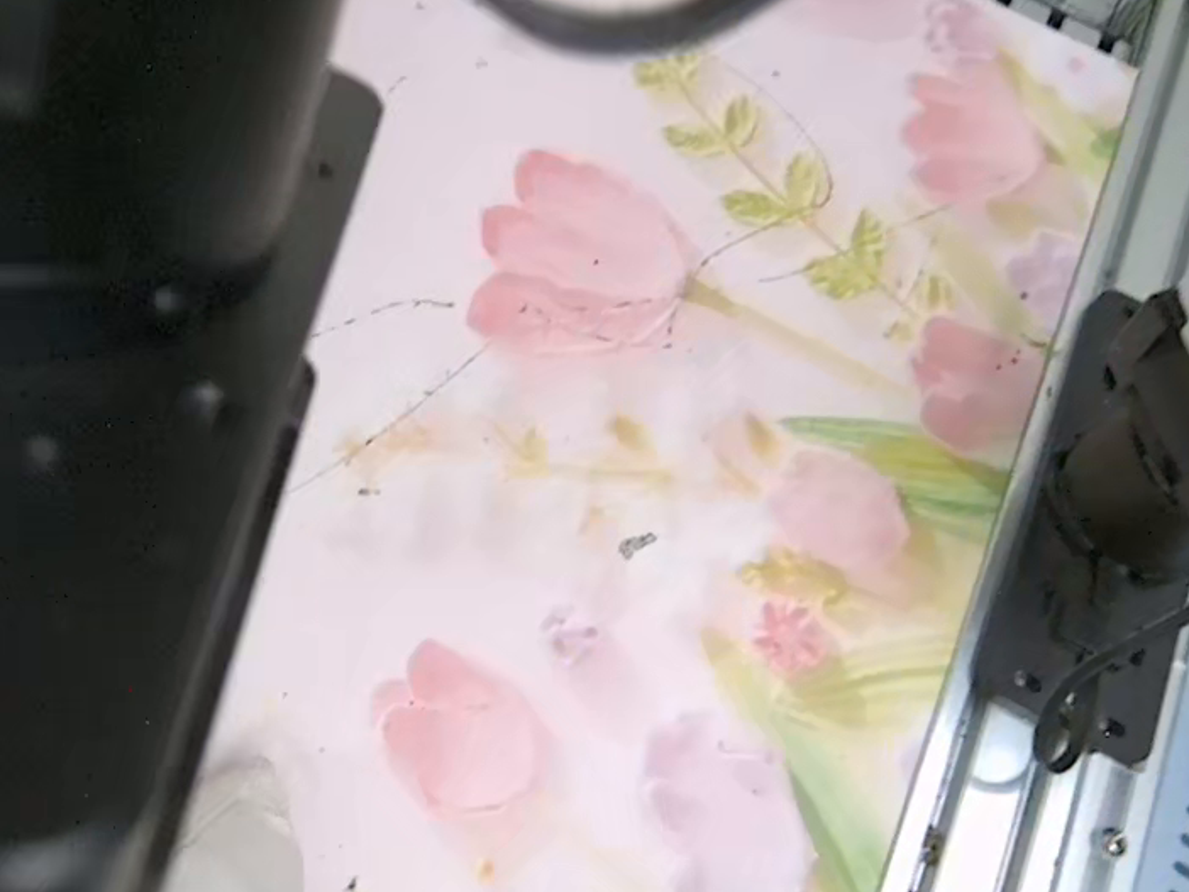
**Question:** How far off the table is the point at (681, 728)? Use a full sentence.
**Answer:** Measured up from the table, the point at (681, 728) is at 0 mm.

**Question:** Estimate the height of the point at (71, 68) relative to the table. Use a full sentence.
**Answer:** The point at (71, 68) is 402 mm above the table.

